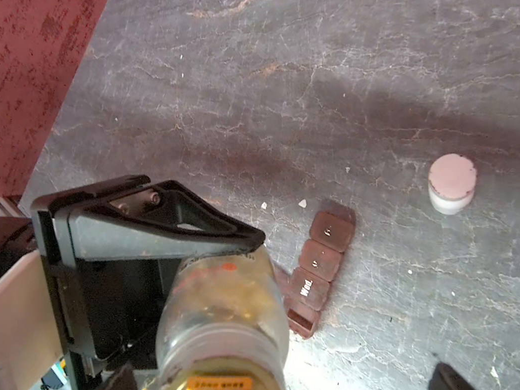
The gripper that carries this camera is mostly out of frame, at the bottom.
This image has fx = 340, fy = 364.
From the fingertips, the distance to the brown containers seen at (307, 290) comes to 24cm.
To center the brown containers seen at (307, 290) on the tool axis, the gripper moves 3cm right and 14cm down.
